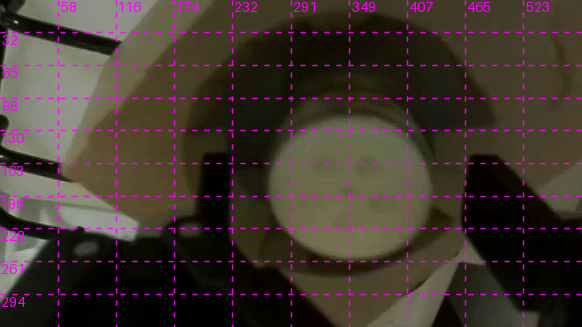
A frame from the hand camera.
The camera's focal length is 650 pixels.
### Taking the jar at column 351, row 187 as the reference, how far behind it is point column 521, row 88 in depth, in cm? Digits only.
2.8

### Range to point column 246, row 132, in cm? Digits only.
17.3

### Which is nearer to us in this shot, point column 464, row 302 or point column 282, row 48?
point column 282, row 48

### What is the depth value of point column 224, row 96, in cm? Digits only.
16.6

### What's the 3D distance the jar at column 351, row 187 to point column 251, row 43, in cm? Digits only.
4.3

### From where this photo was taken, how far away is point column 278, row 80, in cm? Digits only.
16.7

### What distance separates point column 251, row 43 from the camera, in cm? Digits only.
16.0

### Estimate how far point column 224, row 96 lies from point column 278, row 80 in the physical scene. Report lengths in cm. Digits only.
1.4

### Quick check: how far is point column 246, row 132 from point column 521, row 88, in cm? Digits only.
7.5

